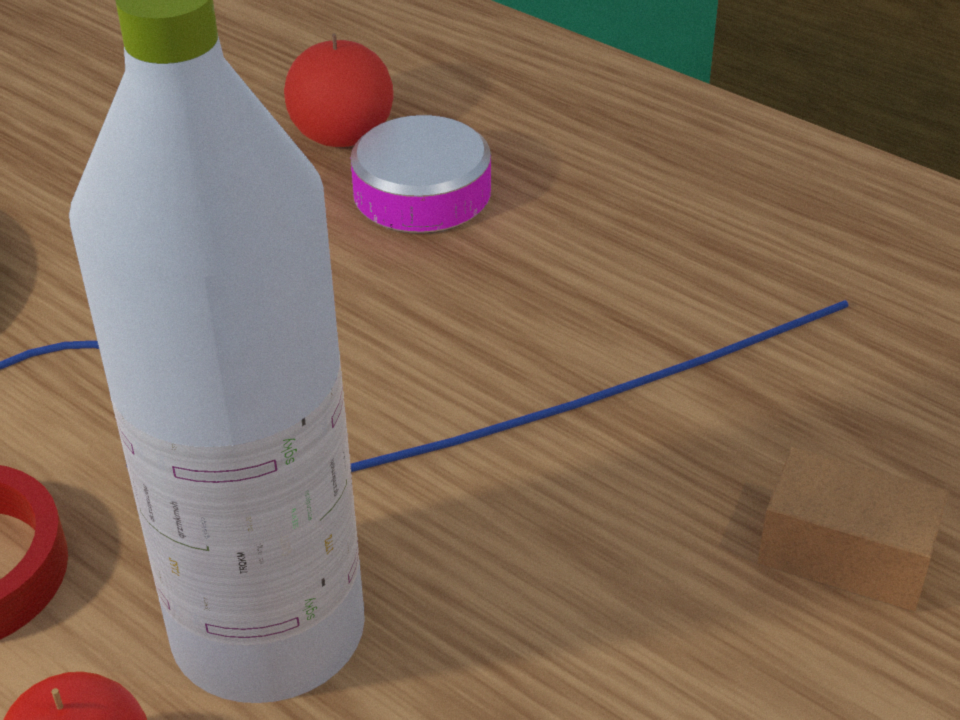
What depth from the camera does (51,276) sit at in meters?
0.864

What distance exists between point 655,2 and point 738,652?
238.4cm

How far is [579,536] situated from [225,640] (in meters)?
0.184

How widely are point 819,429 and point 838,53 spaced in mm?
1761

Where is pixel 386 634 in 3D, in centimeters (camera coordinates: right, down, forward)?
(-4.2, 12.3, 66.6)

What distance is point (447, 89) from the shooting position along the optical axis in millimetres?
1017

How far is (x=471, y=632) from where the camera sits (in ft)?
2.186

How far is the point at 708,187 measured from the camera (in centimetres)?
92.6

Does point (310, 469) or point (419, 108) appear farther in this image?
point (419, 108)

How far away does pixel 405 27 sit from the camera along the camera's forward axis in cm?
108.2

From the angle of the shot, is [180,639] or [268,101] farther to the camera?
[268,101]

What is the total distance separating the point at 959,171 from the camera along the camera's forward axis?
2.361m

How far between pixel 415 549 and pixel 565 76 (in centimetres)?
44.2

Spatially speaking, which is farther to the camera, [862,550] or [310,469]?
[862,550]

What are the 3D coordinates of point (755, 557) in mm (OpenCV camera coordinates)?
(130, 93, 698)

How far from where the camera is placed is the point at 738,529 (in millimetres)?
711

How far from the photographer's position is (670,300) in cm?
84.2
